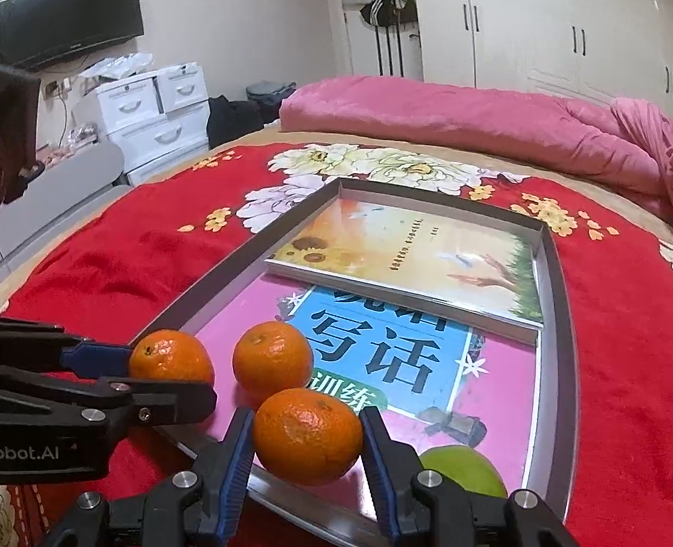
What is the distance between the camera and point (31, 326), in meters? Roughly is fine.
0.11 m
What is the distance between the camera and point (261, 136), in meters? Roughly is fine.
0.79 m
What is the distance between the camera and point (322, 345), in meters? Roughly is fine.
0.19 m
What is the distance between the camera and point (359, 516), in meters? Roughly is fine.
0.11 m
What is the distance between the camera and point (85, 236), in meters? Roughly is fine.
0.36 m
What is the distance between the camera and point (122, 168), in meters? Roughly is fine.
1.06 m
